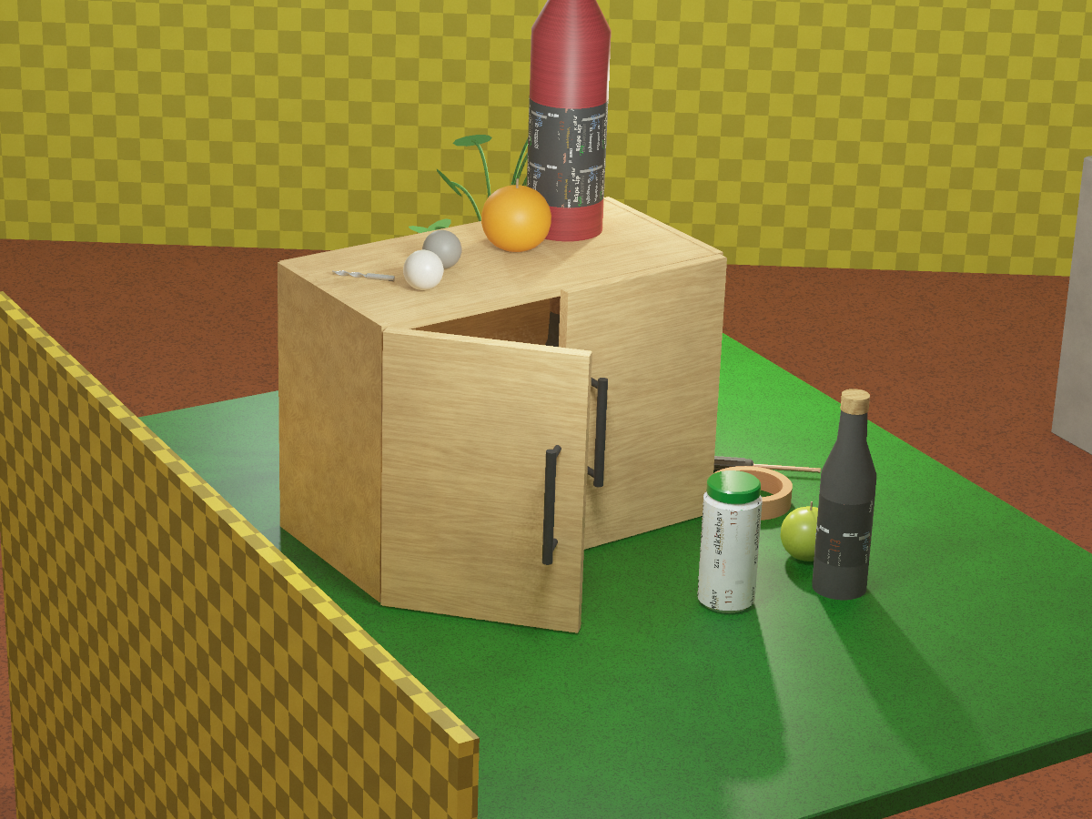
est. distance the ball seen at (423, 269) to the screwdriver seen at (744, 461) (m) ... 0.57
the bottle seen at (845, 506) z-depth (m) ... 2.80
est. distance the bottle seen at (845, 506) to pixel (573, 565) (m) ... 0.31
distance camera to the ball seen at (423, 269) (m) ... 2.76
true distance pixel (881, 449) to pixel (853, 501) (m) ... 0.43
